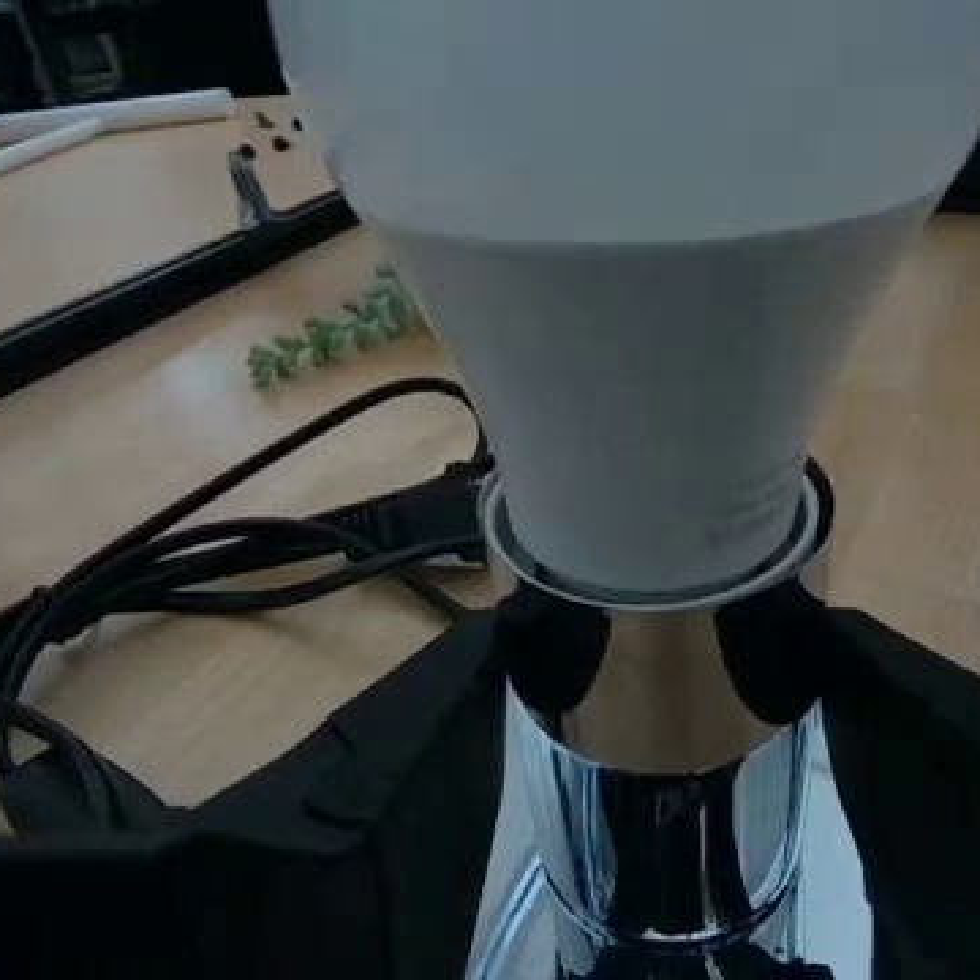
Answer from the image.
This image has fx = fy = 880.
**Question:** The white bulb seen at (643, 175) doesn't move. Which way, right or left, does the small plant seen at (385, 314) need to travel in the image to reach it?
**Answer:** right

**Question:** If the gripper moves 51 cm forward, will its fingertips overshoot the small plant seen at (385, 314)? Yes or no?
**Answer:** Yes

